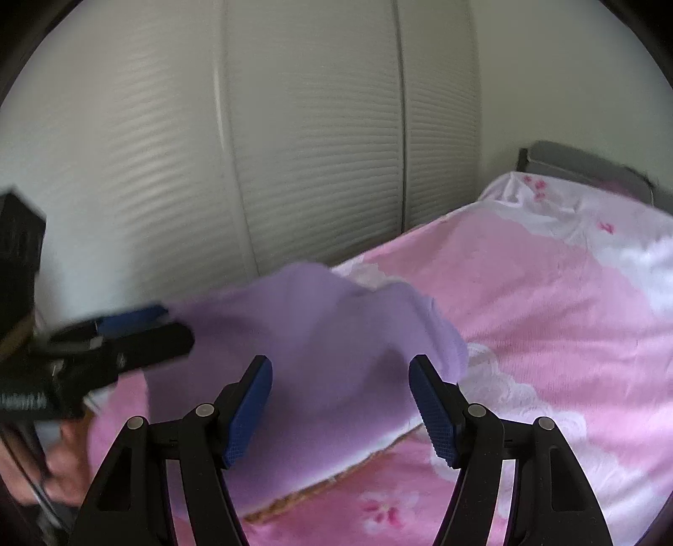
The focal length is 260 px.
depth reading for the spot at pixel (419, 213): 1382 millimeters
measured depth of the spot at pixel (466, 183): 1590 millimeters
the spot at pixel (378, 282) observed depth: 390 millimeters
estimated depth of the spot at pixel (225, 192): 733 millimeters
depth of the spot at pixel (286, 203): 890 millimeters
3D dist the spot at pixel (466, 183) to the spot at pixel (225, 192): 1610 millimeters
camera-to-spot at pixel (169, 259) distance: 699 millimeters
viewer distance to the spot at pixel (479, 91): 1279 millimeters
